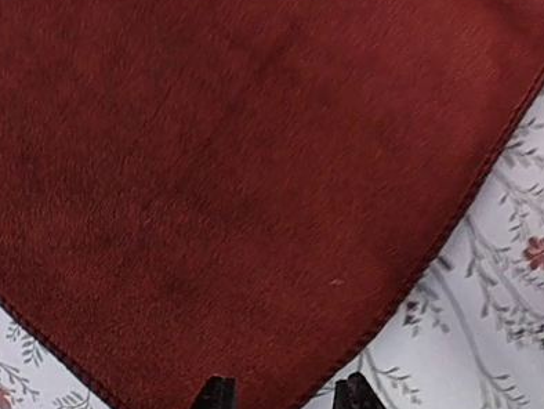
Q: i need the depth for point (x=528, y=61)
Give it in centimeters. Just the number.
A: 17
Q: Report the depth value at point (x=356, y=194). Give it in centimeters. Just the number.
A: 17
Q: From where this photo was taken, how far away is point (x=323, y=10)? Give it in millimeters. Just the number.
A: 171
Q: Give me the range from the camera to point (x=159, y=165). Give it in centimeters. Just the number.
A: 17
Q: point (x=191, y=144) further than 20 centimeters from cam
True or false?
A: False
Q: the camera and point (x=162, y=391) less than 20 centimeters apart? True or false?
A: True
